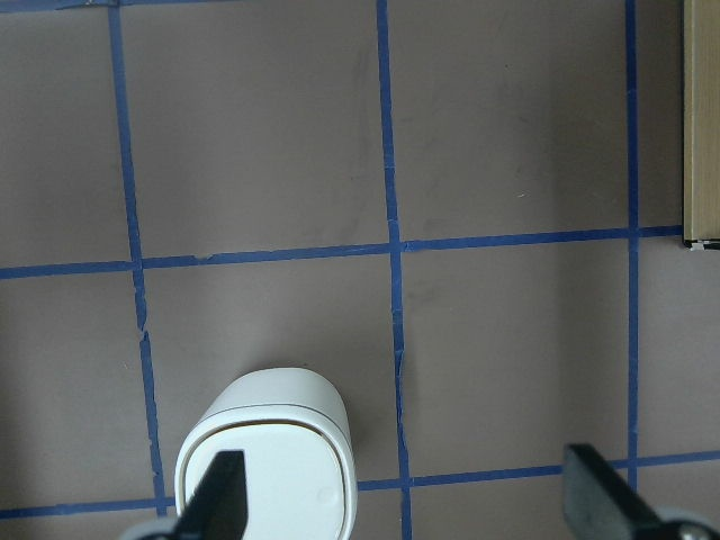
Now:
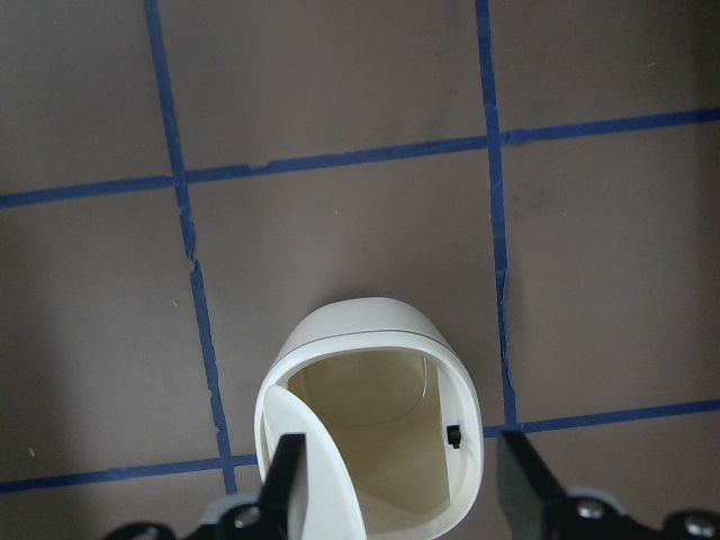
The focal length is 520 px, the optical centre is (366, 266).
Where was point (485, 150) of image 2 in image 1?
[388, 254]
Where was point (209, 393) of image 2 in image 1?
[149, 442]
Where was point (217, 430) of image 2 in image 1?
[154, 474]
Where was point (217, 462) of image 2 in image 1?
[153, 502]
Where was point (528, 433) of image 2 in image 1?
[417, 487]
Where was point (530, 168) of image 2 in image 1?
[423, 270]
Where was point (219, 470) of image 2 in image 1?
[154, 509]
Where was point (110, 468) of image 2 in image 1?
[59, 504]
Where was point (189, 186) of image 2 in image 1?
[144, 270]
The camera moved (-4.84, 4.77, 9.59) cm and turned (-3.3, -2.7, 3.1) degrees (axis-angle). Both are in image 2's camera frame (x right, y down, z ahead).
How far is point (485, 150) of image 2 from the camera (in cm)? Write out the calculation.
Same point in image 1: (388, 254)
Lens distortion: small
Corrected for the turn = (388, 254) rotated by (3.3, 2.7, -3.1) degrees = (411, 222)
Disparity in x = 411 − 485 = -74 px
Pixels from centre = 411 − 366 = 45 px
Depth = (focal length × move right − pixels from centre × move ahead) ÷ disparity = (520 × (-4.84) − 45 × 9.59) ÷ (-74) = (-2516.8 − 431.55) ÷ (-74) = -2948.35 ÷ (-74) = 39.8 cm
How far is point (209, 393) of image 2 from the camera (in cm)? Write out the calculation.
Same point in image 1: (149, 442)
Lens distortion: small
Corrected for the turn = (149, 442) rotated by (3.3, 2.7, -3.1) degrees = (189, 417)
Disparity in y = 417 − 393 = 24 px
Pixels from centre = 417 − 266 = 151 px
Depth = (focal length × move down − pixels from centre × move ahead) ÷ disparity = (520 × 4.77 − 151 × 9.59) ÷ 24 = (2480.4 − 1448.09) ÷ 24 = 1032.31 ÷ 24 = 43.0 cm
